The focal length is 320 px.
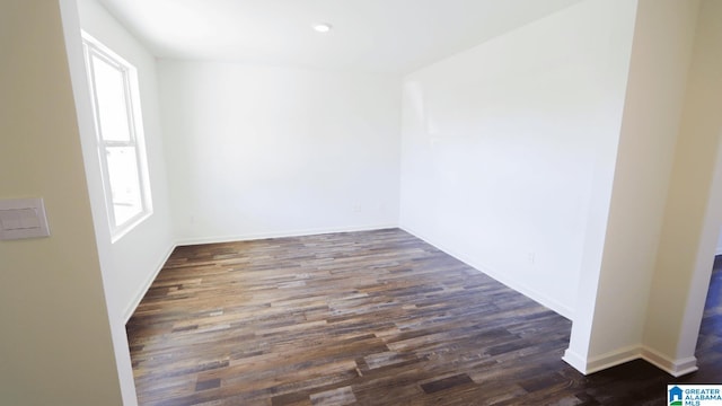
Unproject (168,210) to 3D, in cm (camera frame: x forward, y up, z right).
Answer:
(429, -10, -255)

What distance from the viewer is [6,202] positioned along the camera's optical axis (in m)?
0.91

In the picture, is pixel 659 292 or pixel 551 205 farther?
pixel 551 205

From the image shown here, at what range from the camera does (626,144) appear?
1.80 meters

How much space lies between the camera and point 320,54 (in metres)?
3.81

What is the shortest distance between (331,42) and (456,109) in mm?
1636

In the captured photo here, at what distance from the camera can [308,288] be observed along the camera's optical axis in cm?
320

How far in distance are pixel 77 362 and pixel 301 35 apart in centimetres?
298

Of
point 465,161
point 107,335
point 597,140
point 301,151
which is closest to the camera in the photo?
point 107,335

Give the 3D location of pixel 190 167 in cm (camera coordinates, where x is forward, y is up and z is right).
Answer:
(437, 48, -231)

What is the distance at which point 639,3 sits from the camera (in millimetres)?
1656

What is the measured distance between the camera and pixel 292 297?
3.01 metres

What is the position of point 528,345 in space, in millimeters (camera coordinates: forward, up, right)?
(2305, -1017, 1194)

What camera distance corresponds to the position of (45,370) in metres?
1.01

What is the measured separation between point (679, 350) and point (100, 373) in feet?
9.86

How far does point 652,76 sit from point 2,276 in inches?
115

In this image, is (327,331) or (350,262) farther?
(350,262)

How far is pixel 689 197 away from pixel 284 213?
4283 millimetres

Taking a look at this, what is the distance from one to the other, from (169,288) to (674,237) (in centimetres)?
403

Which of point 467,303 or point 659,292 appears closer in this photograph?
point 659,292

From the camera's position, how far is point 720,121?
1758mm

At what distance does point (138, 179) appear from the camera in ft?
11.2

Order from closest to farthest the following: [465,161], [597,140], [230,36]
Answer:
[597,140]
[230,36]
[465,161]
